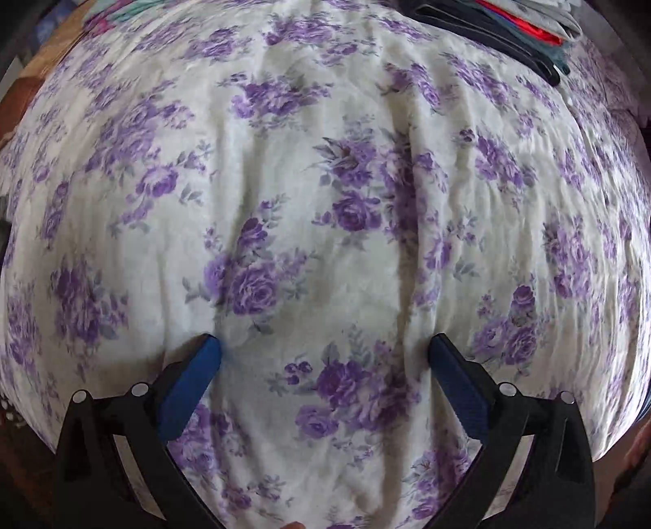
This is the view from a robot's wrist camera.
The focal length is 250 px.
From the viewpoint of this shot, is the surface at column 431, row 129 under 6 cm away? no
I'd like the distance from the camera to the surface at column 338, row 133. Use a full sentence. The range from the camera to the surface at column 338, row 133 is 10.8 cm.
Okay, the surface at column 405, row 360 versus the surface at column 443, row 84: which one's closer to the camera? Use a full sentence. Between the surface at column 405, row 360 and the surface at column 443, row 84, the lens is nearest to the surface at column 405, row 360.
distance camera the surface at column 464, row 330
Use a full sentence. By my estimate, the surface at column 464, row 330 is 9.6 cm from the camera.
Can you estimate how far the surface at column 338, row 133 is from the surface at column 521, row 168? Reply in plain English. Straight-line distance, the surface at column 521, row 168 to the surface at column 338, row 133: 11.8 cm.
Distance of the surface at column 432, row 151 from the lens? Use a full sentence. The camera is separated from the surface at column 432, row 151 by 10.9 cm.
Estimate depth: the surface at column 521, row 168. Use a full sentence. The distance from the camera to the surface at column 521, row 168 is 11.2 cm.
